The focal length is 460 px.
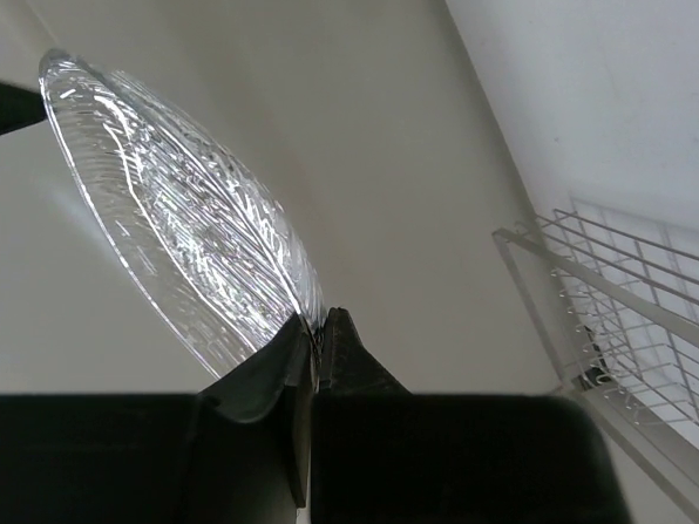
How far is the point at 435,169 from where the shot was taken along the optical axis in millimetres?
776

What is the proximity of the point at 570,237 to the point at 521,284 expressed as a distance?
0.542ft

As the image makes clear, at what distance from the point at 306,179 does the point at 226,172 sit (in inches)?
24.18

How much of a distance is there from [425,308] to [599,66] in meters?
0.503

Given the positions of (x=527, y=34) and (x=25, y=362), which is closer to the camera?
(x=527, y=34)

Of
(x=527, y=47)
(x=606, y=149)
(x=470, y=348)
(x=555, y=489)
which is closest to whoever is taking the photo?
(x=555, y=489)

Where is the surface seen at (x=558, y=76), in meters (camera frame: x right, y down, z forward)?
(0.229, -0.203, 0.506)

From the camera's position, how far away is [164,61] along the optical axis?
684 mm

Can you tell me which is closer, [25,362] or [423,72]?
[423,72]

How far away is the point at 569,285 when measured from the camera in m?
0.820

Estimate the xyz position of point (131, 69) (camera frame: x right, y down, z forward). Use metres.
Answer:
(-0.328, -0.290, 0.682)

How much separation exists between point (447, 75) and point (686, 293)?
458mm

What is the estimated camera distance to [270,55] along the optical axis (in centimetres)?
69.8

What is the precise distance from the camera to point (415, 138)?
0.758 meters

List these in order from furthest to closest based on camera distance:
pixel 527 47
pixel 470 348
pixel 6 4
pixel 470 348 → pixel 6 4 → pixel 527 47

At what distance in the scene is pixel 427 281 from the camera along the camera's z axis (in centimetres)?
83.2

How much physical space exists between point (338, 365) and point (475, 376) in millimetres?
869

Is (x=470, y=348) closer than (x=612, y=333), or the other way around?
(x=612, y=333)

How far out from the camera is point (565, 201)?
2.139 ft

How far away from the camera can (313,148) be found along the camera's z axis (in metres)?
0.744

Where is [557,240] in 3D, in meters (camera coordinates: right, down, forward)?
(0.329, -0.033, 0.732)

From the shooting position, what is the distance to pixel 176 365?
82.2cm

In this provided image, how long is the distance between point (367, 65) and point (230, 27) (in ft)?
0.701
